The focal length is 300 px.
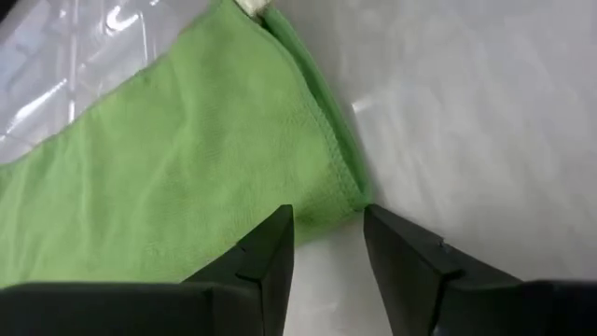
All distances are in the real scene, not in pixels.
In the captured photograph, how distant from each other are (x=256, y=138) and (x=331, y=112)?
0.128ft

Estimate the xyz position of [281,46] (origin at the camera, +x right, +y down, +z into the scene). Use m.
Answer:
(-0.009, -0.058, 0.141)

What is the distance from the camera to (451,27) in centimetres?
11.3

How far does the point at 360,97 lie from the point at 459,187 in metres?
0.05

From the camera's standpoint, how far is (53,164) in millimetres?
246

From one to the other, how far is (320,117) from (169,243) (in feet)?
0.35

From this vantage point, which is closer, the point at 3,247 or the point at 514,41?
the point at 514,41

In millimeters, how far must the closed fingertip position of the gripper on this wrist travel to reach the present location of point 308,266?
25

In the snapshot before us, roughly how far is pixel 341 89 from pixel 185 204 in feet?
0.33

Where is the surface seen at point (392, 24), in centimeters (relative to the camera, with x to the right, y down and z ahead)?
(3.8, -6.1, 12.5)

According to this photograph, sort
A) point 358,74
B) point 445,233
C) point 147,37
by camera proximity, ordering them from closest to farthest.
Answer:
point 445,233 < point 358,74 < point 147,37

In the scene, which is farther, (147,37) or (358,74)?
(147,37)

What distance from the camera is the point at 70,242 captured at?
8.16 inches

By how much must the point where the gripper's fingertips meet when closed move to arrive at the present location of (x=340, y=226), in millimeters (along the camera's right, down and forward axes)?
(5, 3, 11)

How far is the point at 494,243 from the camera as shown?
3.70 inches

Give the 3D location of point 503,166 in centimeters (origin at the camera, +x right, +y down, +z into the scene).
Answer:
(6.5, -0.2, 9.7)

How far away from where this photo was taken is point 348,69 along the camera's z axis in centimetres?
13.2

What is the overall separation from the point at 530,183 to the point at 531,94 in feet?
0.10

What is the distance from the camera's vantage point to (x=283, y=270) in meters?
0.09

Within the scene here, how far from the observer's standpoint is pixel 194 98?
16.7 centimetres

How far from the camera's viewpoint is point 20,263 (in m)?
0.23

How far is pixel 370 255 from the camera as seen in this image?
0.10 m

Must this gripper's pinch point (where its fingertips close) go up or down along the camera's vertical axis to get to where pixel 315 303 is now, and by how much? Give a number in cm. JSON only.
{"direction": "down", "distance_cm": 3.3}

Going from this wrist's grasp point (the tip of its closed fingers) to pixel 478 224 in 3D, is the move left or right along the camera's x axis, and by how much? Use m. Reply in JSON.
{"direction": "right", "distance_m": 0.047}

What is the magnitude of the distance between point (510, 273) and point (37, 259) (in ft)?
0.96

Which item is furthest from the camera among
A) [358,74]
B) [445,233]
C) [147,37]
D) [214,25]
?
[147,37]

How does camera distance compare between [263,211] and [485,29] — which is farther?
[263,211]
